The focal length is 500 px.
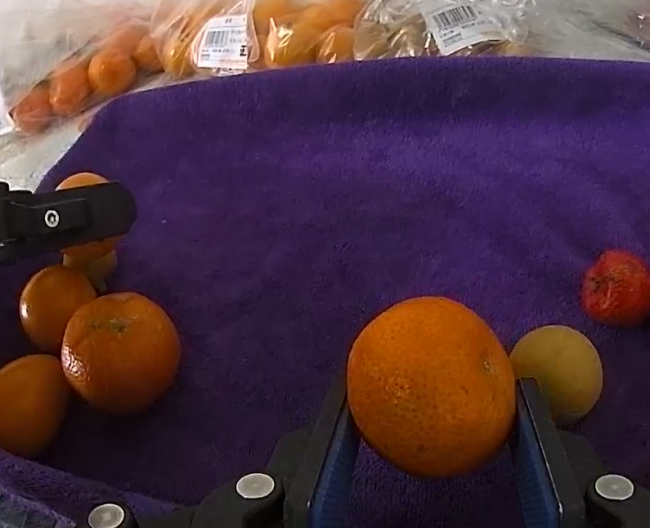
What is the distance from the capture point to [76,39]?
325 millimetres

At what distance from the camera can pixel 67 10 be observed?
12.25 inches

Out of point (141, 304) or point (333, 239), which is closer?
point (141, 304)

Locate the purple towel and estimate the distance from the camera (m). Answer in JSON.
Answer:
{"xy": [426, 166], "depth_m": 0.208}

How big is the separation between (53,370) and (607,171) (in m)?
0.226

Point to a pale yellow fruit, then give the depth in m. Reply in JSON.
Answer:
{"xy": [561, 372], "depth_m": 0.112}

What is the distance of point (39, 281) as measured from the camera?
0.175 m

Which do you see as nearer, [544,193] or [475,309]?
[475,309]

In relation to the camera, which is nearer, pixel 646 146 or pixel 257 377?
pixel 257 377

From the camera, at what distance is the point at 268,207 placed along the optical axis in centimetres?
21.5

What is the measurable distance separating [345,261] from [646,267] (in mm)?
104

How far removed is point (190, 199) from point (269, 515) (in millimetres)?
181

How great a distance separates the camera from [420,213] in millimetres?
191

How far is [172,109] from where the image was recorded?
25.0cm

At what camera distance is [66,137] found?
0.334m

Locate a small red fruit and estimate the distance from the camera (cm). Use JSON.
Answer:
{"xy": [620, 286], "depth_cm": 12.8}

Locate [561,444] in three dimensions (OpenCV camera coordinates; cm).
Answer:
(4.3, 3.5, 8.3)

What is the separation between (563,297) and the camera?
149mm

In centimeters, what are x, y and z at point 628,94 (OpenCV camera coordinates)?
(13.4, -7.9, 18.9)

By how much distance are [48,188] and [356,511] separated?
0.201 meters
